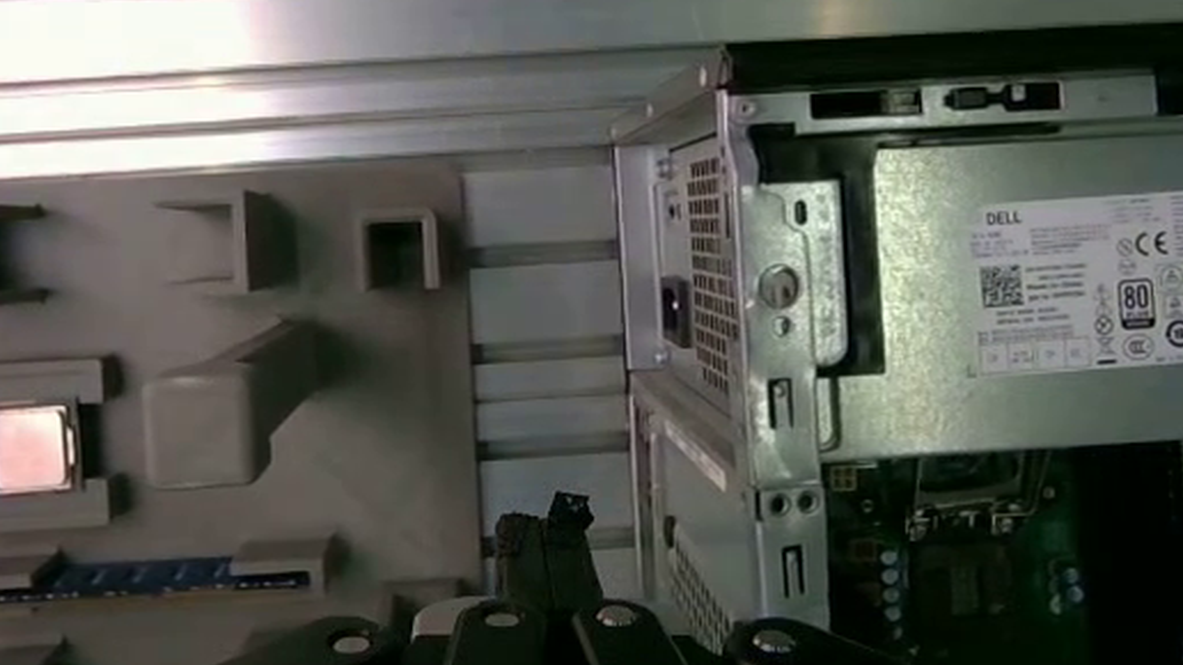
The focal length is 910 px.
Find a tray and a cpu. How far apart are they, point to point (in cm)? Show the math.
Tray: pixel (354, 416), depth ≈ 37.0 cm
Cpu: pixel (30, 448), depth ≈ 35.3 cm
Offset in the image plane ≈ 12.5 cm
Depth offset = 37.0 - 35.3 = 1.7 cm
Total distance = √(offset in the image plane² + depth offset²) = √(12.5² + 1.7²) = 12.6 cm
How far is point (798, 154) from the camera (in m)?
0.212
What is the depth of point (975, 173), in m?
0.222
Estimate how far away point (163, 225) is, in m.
0.371
